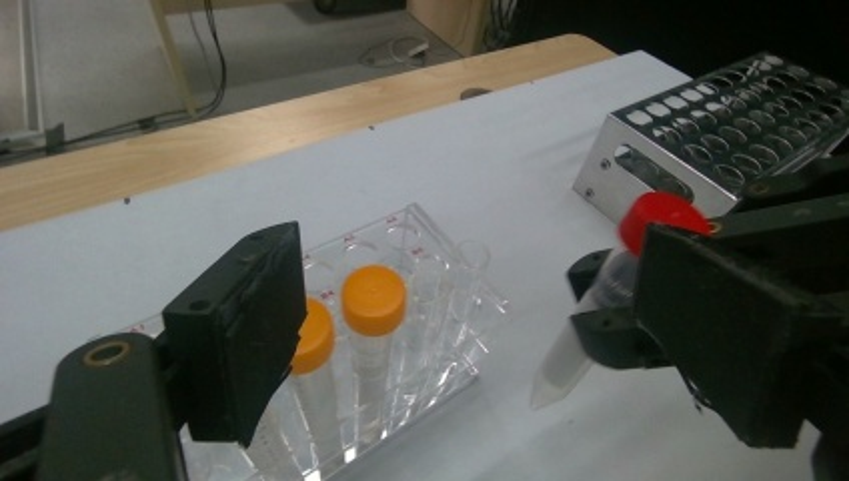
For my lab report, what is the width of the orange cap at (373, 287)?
1.9 cm.
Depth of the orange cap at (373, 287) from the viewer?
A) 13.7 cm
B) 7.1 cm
A
